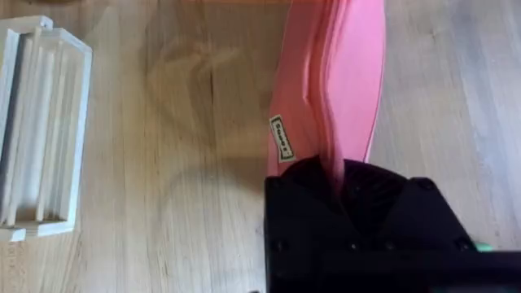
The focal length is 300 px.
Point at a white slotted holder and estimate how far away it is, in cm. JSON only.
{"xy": [41, 130], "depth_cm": 27.4}
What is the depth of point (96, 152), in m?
0.292
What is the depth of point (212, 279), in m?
0.263
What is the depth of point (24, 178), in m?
0.261
